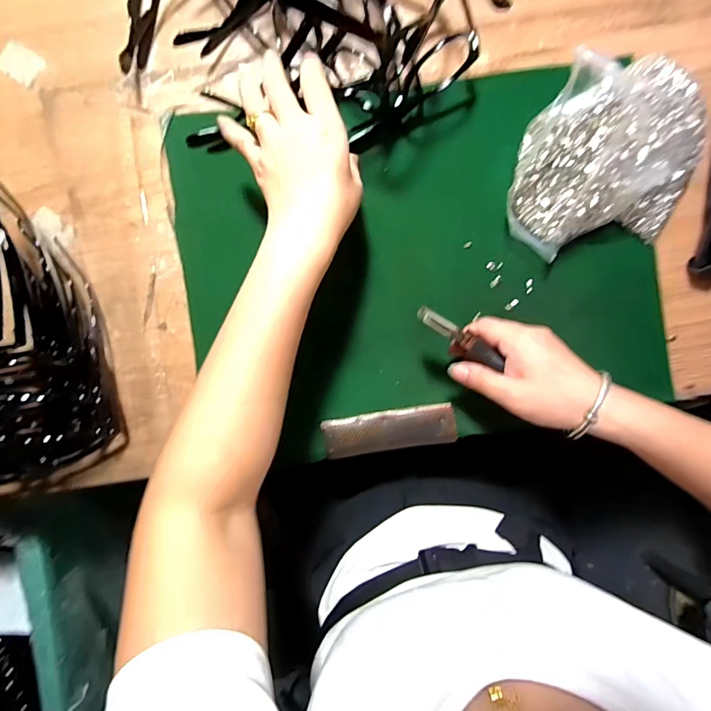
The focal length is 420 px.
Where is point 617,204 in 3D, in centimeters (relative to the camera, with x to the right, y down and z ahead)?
(22.2, -12.8, 35.4)

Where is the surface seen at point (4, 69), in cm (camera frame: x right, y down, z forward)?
(-31.1, -25.3, 36.9)

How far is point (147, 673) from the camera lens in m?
0.196

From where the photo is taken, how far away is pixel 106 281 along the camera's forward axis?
37.7cm

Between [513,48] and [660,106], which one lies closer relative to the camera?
[660,106]

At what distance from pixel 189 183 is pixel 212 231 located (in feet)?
0.152

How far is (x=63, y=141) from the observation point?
0.375 metres

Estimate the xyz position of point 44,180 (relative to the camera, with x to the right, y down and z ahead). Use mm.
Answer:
(-278, -156, 373)

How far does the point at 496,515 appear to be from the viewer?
1.356 feet

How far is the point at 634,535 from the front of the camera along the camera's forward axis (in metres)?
1.229

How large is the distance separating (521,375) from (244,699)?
24.8 cm

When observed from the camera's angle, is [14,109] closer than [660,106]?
No

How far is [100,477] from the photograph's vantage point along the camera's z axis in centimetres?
38.4

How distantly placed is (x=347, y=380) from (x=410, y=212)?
0.528 feet

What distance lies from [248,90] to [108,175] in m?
0.172

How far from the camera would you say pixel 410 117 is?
37.3 centimetres

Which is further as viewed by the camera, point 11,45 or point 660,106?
point 11,45

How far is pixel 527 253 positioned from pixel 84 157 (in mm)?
407

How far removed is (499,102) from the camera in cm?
37.0

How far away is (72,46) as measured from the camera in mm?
372

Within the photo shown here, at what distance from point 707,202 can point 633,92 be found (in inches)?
4.87
